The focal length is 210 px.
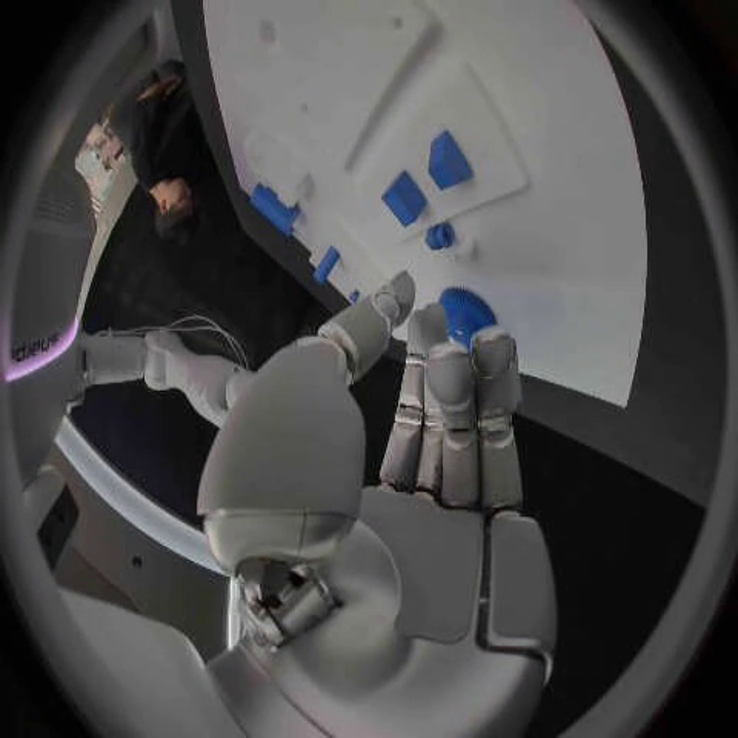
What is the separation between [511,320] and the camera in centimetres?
14.8

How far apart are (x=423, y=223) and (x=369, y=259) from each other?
106 millimetres

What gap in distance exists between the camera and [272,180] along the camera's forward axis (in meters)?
0.181

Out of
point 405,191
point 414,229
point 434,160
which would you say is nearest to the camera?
point 434,160

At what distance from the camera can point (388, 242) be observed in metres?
0.179

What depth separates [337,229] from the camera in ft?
0.721

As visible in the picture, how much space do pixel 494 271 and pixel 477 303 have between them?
0.032 meters

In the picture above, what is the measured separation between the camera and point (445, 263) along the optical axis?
0.509 ft

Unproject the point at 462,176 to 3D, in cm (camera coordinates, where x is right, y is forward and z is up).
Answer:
(4.1, 7.3, 7.0)

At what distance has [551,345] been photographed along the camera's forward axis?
13.0cm

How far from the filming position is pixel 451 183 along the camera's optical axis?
7.4 cm

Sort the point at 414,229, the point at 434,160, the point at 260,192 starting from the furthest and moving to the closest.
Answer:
the point at 260,192, the point at 414,229, the point at 434,160

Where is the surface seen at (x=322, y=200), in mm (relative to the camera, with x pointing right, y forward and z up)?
(-52, 192, 144)

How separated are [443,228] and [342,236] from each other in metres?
0.132

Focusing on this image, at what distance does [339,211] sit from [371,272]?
0.070 metres

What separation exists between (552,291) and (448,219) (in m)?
0.078

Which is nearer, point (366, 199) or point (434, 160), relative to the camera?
point (434, 160)

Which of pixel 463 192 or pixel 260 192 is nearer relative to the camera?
pixel 463 192

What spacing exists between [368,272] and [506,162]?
19.3 centimetres

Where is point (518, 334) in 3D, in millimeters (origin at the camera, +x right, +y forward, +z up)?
(129, 153, 25)

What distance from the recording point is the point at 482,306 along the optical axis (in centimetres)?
15.4

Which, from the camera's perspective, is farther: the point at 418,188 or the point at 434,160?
the point at 418,188

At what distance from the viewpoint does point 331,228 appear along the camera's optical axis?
0.749ft
